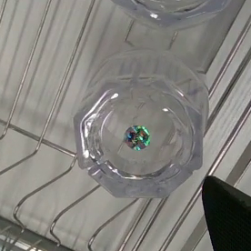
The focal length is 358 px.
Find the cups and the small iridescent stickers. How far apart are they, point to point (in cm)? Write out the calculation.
Cups: at (172, 76), depth ≈ 17.4 cm
Small iridescent stickers: at (136, 136), depth ≈ 17.9 cm
Gap in the image plane ≈ 3.4 cm
Depth gap = 17.9 − 17.4 = 0.5 cm
Distance = √(gap in the image plane² + depth gap²) = √(3.4² + 0.5²) = 3.4 cm
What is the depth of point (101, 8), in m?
0.262
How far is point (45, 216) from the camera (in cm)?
33.9
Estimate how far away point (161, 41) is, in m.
0.263
